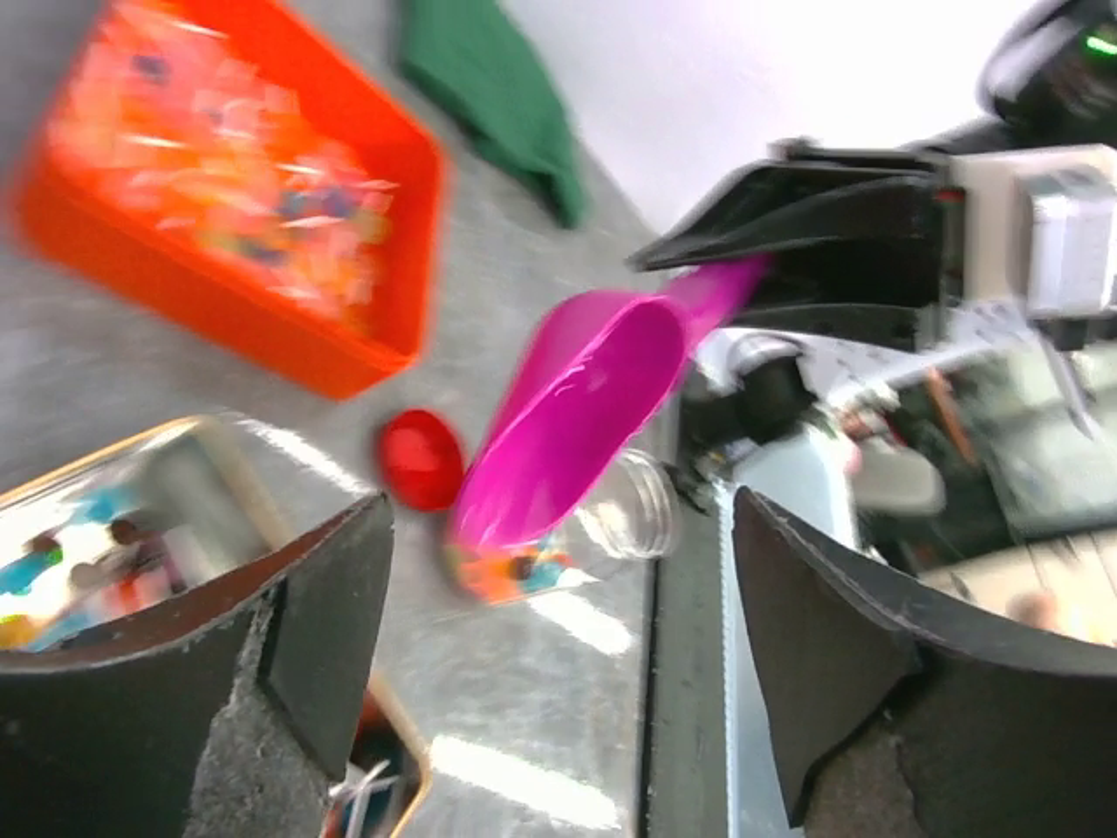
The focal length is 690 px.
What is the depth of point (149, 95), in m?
0.345
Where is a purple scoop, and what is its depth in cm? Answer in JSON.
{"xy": [615, 357], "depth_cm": 26.7}
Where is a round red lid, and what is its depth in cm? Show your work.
Pixel: (416, 444)
Edge pixels: (402, 412), (441, 509)
Span in pixels = sqrt((441 - 402)**2 + (509 - 412)**2) = 105 px
Actual span ~ 6.4 cm
Distance from the camera = focal length * actual span / span in pixels = 690 * 6.4 / 105 = 42.1 cm
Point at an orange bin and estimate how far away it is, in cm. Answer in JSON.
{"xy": [199, 292], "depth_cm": 30.9}
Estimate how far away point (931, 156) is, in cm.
27.5
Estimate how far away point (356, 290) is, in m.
0.421
